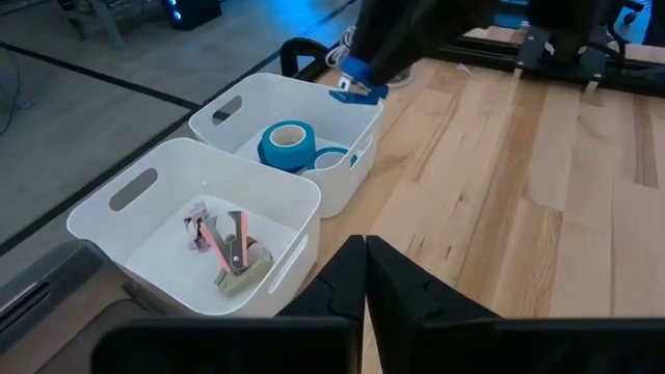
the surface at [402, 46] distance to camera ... 0.197 m
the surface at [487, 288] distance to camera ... 0.303 m
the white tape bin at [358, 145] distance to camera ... 0.343 m
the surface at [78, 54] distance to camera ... 2.874 m
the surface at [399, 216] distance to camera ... 0.368 m
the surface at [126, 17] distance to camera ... 3.281 m
